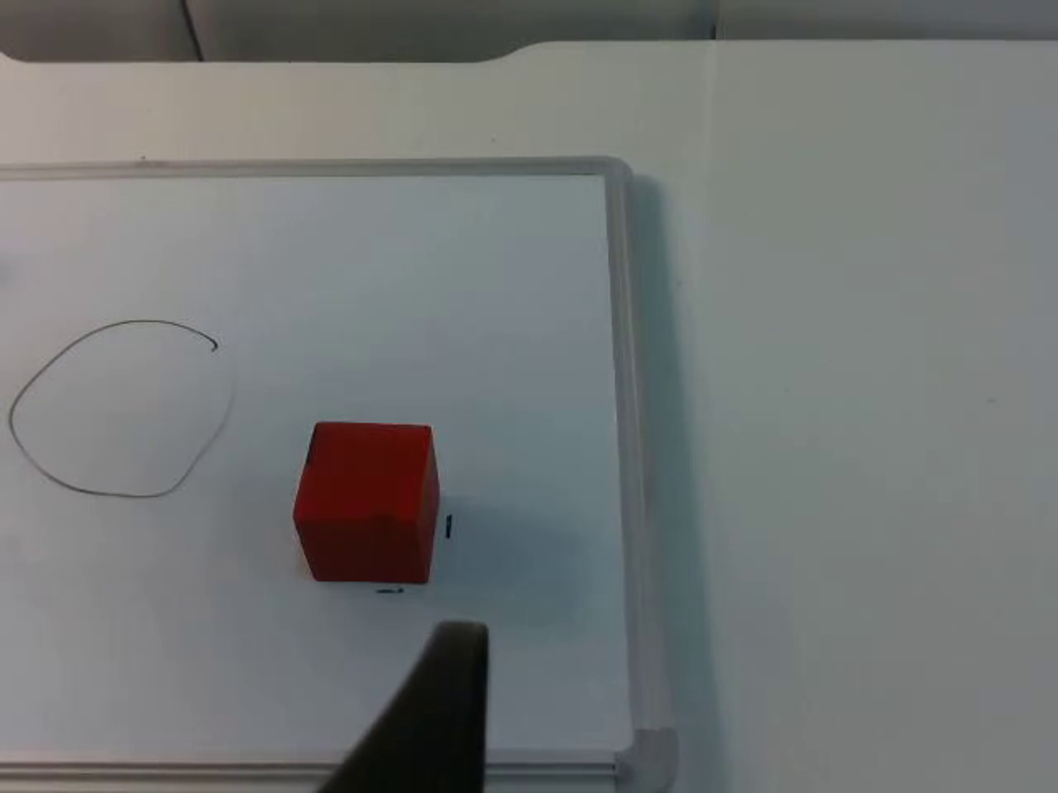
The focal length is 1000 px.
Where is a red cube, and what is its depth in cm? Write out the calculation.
Pixel: (369, 491)
Endpoints: (364, 580), (369, 425)
Size in pixels = sqrt((369 - 364)**2 + (580 - 425)**2) = 155 px
Real size ~ 6.5 cm
Depth = focal length * real size / size in pixels = 1000 * 6.5 / 155 = 41.9 cm
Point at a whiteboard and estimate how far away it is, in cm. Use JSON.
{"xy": [438, 298], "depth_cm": 54.4}
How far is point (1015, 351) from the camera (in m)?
0.516
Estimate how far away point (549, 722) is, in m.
0.387
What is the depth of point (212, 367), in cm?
51.3
